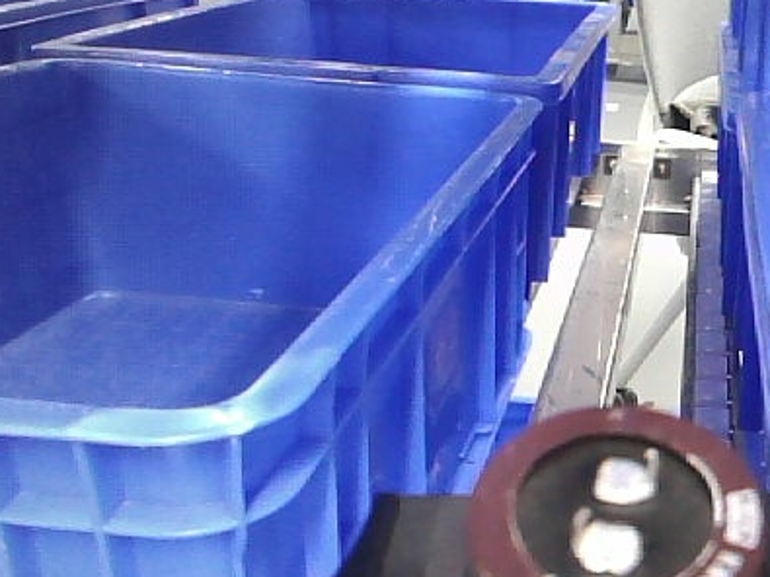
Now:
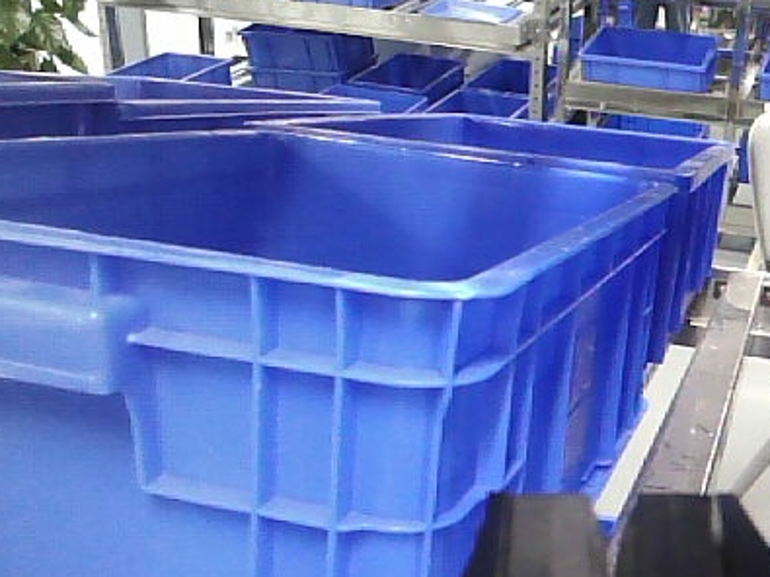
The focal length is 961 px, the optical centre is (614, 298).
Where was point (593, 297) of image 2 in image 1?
[443, 290]
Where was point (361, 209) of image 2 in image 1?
[186, 144]
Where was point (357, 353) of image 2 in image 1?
[122, 493]
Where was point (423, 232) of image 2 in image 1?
[263, 166]
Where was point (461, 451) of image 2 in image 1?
[277, 570]
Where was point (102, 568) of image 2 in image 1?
out of view
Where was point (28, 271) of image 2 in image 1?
out of view
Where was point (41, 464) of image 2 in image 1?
out of view
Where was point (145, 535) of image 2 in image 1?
out of view
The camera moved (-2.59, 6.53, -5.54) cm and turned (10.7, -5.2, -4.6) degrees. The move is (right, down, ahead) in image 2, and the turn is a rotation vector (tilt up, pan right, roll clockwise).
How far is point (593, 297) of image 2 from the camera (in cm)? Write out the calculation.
In image 1: (443, 290)
Lens distortion: small
With the camera's turn undone = (443, 290) rotated by (-10.7, 5.2, 4.6) degrees = (524, 460)
Disparity in y = 460 - 297 = 163 px
Pixels from centre = 460 - 298 = 162 px
Depth = (focal length * move down - pixels from centre * move ahead) / disparity = (961 * 6.53 - 162 * (-5.54)) / 163 = (6275.33 - (-897.48)) / 163 = 7172.81 / 163 = 44.0 cm
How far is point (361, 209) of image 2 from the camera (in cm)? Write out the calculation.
In image 1: (186, 144)
Lens distortion: small
With the camera's turn undone = (186, 144) rotated by (-10.7, 5.2, 4.6) degrees = (298, 298)
Disparity in y = 298 - 209 = 89 px
Pixels from centre = 298 - 298 = 0 px
Depth = (focal length * move down - pixels from centre * move ahead) / disparity = (961 * 6.53 - 0 * (-5.54)) / 89 = (6275.33 - 0) / 89 = 6275.33 / 89 = 70.5 cm
